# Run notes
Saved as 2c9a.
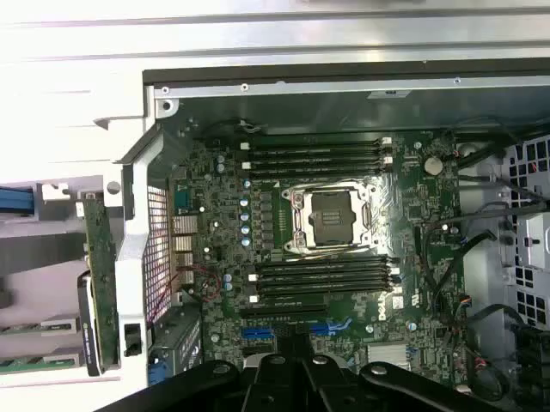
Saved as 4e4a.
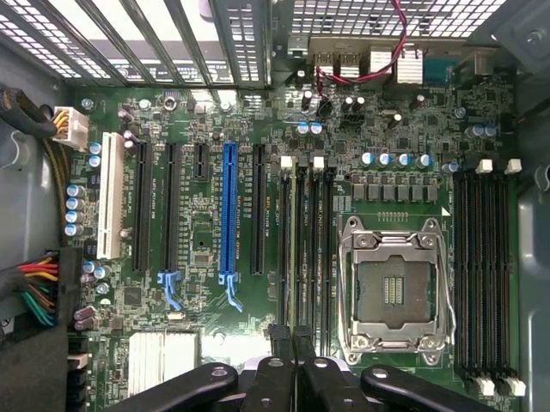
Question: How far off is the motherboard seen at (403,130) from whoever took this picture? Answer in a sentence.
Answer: The motherboard seen at (403,130) appears at a camera distance of 9.7 in.

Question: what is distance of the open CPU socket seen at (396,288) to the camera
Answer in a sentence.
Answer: The open CPU socket seen at (396,288) lies at roughly 9.3 in from the camera.

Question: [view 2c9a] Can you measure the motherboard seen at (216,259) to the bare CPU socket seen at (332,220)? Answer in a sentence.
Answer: The 3D distance between the motherboard seen at (216,259) and the bare CPU socket seen at (332,220) comes to 5.1 in.

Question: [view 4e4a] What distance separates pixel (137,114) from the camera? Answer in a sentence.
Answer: The depth at pixel (137,114) is 9.7 in.

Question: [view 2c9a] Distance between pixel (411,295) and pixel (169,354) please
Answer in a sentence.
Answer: The estimated distance from pixel (169,354) to pixel (411,295) is 10.0 in.

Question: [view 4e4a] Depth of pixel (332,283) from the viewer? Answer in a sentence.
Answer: Pixel (332,283) has a depth from the camera of 9.4 in.

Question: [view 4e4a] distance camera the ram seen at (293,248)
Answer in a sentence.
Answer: Measured from the camera, the ram seen at (293,248) is 9.3 in away.

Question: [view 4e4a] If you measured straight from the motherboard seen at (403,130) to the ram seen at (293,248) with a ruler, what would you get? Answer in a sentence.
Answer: Going straight from the motherboard seen at (403,130) to the ram seen at (293,248) covers 4.7 in.

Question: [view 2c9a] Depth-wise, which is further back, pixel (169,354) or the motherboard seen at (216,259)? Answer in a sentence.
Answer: Of pixel (169,354) and the motherboard seen at (216,259), the more distant from the viewpoint is the motherboard seen at (216,259).

